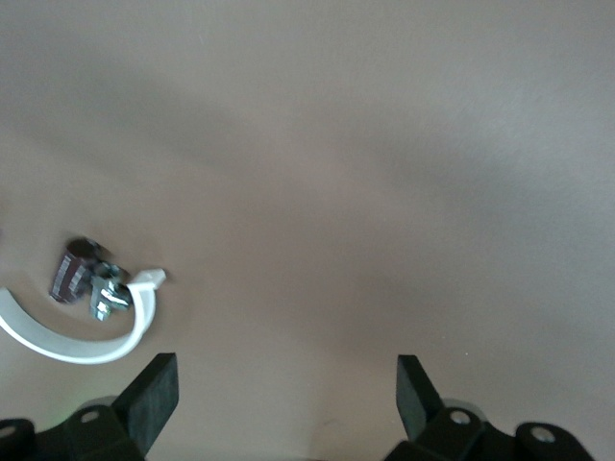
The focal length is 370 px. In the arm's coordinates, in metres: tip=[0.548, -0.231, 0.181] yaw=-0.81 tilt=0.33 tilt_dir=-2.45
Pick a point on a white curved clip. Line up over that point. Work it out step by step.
White curved clip: pixel (20, 326)
Going straight down, the gripper lands at: (303, 219)
Error right in the image ≈ -0.296 m
Error up in the image ≈ -0.114 m
Image right, in the arm's axes = (cos(yaw), sin(yaw)) = (cos(-0.81), sin(-0.81)) = (0.689, -0.724)
Image up, in the arm's axes = (-sin(yaw), cos(yaw)) = (0.724, 0.689)
Move = error right × image right + error up × image up = -0.296 × (0.689, -0.724) + (-0.114) × (0.724, 0.689) = (-0.286, 0.136) m
Target = tip + move = (0.548, -0.231) + (-0.286, 0.136) = (0.262, -0.095) m
Distance to move = √((-0.286)² + 0.136²) = 0.317 m
Lined up already (within 0.02 m)? 0.317 ≥ 0.02, so no
